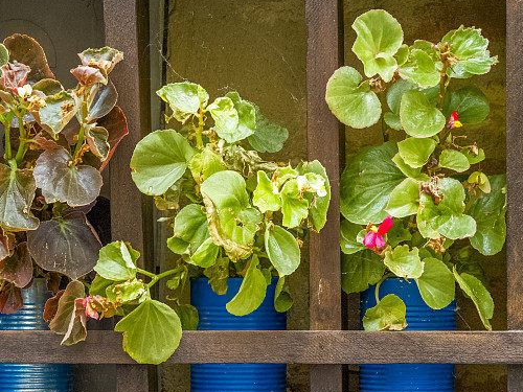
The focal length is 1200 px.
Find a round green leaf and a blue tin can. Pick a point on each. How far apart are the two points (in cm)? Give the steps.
Round green leaf: at (369, 184), depth ≈ 133.3 cm
Blue tin can: at (236, 379), depth ≈ 135.6 cm
Offset across the image ≈ 26.9 cm
Depth offset = 135.6 − 133.3 = 2.3 cm
Straight-line distance = √(offset across the image² + depth offset²) = √(26.9² + 2.3²) = 27.0 cm
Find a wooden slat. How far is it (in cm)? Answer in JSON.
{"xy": [522, 150], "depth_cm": 133.3}
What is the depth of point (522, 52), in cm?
132.8
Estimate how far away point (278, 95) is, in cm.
152.0
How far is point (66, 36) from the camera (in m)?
1.514
